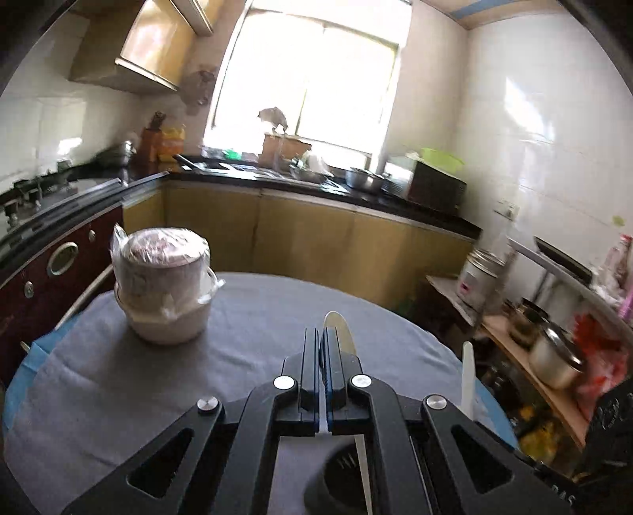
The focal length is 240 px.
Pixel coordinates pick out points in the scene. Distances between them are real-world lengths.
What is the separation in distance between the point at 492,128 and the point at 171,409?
1.93 meters

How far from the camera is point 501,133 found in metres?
1.00

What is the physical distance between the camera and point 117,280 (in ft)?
0.91

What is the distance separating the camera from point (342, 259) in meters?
1.16

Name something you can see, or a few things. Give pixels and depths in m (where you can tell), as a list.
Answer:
- white spoon [342,331]
- round counter [245,357]: 0.361 m

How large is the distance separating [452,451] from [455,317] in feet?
3.80

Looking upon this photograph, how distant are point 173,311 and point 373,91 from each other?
177.1 cm

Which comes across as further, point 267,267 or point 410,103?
point 410,103

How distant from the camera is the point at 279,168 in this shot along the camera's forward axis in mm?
1301

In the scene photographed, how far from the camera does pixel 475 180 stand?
126.8 cm

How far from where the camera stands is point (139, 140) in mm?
994

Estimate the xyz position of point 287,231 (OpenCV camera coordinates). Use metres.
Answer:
(-0.127, -0.178, 1.050)

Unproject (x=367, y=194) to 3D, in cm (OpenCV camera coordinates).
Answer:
(28.4, -42.9, 127.9)

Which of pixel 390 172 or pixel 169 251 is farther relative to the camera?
pixel 390 172

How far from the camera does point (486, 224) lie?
1.18m

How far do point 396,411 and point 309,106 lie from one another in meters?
1.69

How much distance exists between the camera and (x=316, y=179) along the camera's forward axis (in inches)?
46.74

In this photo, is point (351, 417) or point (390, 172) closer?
point (351, 417)
